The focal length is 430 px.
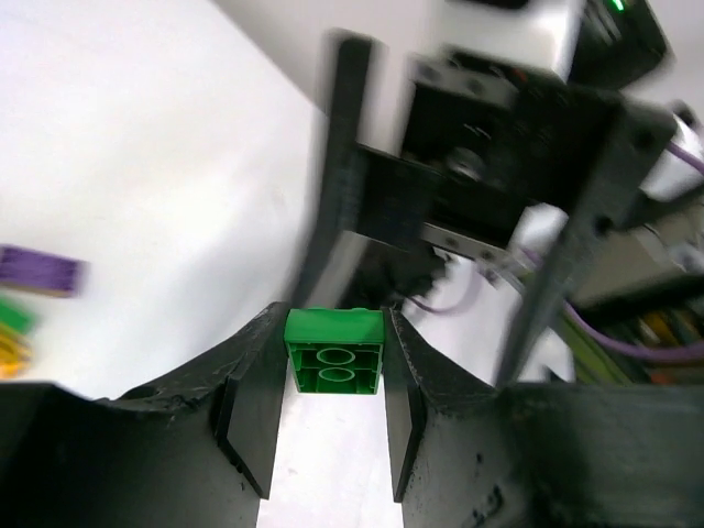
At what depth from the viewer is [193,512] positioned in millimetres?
69

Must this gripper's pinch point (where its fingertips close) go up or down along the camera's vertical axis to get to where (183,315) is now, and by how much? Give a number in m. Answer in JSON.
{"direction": "down", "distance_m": 0.032}

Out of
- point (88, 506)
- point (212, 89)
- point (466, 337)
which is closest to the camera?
point (88, 506)

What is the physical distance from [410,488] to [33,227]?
434 millimetres

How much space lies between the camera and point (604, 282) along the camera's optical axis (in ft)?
11.124

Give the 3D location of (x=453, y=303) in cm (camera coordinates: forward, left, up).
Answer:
(76.4, -17.9, -6.2)

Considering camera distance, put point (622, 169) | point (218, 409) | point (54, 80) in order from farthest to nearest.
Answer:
point (54, 80)
point (622, 169)
point (218, 409)

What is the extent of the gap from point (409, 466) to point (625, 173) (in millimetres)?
144

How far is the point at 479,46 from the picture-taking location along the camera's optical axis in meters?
0.185

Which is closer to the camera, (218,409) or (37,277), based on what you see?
(218,409)

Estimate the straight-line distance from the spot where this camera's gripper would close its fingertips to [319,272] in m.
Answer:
0.045

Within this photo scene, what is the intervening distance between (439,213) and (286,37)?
0.621 m

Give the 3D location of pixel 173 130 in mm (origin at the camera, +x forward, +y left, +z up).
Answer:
(523, 218, 168)

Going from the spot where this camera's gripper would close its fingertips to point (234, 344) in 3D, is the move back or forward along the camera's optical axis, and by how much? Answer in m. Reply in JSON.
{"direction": "back", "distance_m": 0.045}

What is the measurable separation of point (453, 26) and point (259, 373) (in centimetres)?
16.9

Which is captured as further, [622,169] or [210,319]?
[210,319]

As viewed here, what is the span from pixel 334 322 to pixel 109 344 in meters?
0.329

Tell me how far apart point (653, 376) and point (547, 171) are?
4.841 m

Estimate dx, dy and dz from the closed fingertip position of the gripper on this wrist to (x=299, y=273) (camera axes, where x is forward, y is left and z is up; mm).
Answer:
(33, 16, 14)

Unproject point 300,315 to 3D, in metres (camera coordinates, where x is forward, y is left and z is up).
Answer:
(0.140, 0.017, -0.015)

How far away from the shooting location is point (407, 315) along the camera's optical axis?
2.201ft

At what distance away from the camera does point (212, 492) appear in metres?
0.072

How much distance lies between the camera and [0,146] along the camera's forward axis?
39.1cm

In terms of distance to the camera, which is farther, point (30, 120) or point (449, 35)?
point (30, 120)

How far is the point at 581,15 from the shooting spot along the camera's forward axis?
0.212 meters

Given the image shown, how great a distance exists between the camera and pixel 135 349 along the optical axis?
39.8cm

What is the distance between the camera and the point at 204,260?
0.482 meters
